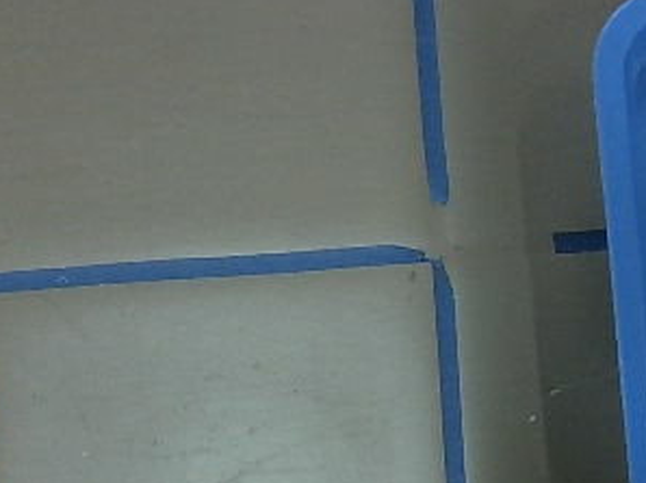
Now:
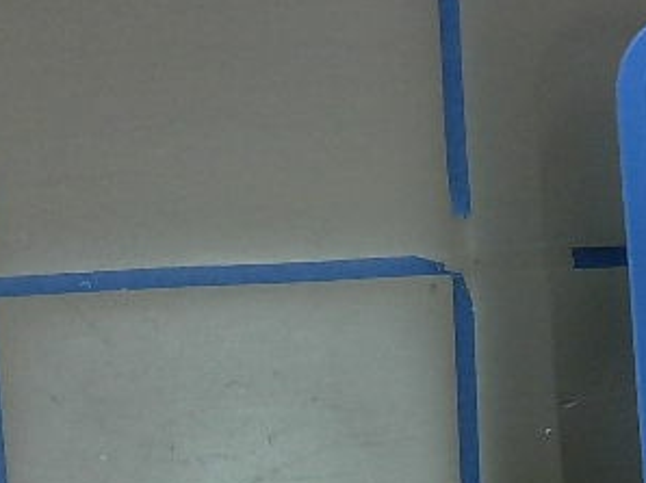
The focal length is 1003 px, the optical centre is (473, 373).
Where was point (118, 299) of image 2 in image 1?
[96, 294]
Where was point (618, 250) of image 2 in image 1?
[600, 233]
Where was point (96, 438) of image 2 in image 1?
[78, 434]
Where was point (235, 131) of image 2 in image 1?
[209, 121]
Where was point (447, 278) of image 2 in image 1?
[427, 266]
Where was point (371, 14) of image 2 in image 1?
out of view
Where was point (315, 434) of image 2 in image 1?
[297, 426]
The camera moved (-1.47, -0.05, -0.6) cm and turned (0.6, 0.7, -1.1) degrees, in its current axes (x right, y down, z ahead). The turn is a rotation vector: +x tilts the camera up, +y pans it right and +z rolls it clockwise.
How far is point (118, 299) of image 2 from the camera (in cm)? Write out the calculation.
Same point in image 1: (96, 294)
Lens distortion: small
With the camera's turn undone = (96, 294) rotated by (-0.6, -0.7, 1.1) degrees = (84, 297)
Disparity in x = 84 - 118 = -34 px
Pixels from centre = 84 - 473 = -389 px
Depth = (focal length · move right - pixels from centre · move ahead) / disparity = (1003 · (-1.47) - (-389) · (-0.6)) / (-34) = (-1474.41 - 233.4) / (-34) = -1707.81 / (-34) = 50.2 cm
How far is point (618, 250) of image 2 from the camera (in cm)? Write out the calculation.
Same point in image 1: (600, 233)
Lens distortion: small
With the camera's turn undone = (600, 233) rotated by (-0.6, -0.7, 1.1) degrees = (590, 246)
Disparity in x = 590 - 618 = -28 px
Pixels from centre = 590 - 473 = 117 px
Depth = (focal length · move right - pixels from centre · move ahead) / disparity = (1003 · (-1.47) - 117 · (-0.6)) / (-28) = (-1474.41 - (-70.2)) / (-28) = -1404.21 / (-28) = 50.2 cm
